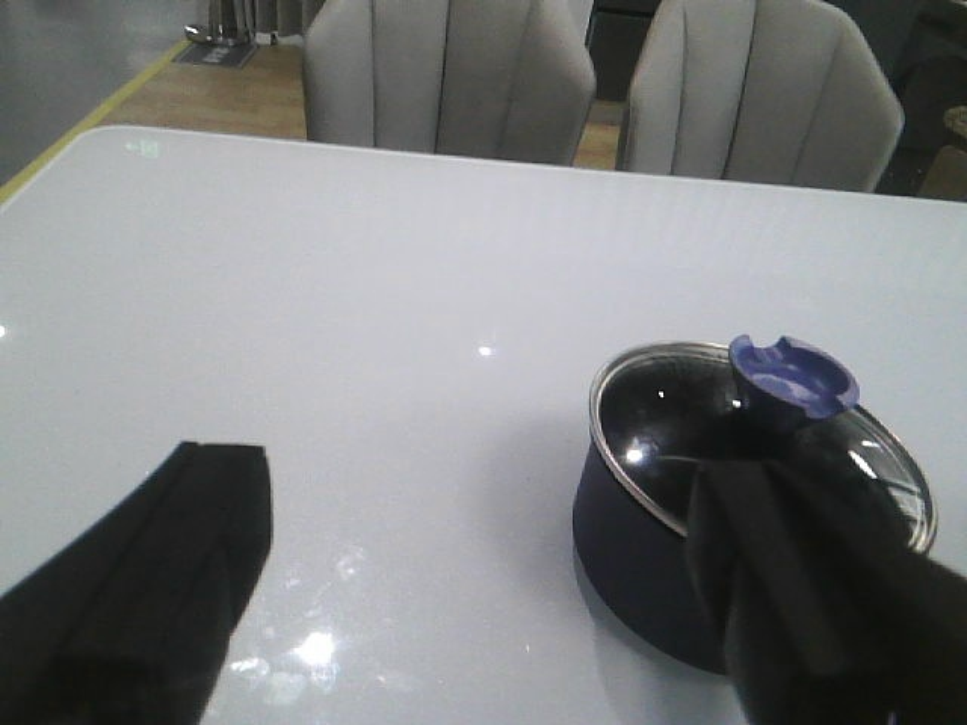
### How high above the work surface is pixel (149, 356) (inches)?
0.0

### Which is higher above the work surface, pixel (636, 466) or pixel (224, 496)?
pixel (224, 496)

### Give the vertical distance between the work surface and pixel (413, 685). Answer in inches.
0.0

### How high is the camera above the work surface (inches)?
13.3

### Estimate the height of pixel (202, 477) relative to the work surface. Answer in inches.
10.3

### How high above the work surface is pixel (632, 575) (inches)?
1.7

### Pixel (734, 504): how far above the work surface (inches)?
10.5

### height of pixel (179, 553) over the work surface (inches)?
10.4

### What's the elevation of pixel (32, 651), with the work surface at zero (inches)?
10.6

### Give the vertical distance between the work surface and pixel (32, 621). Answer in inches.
10.5

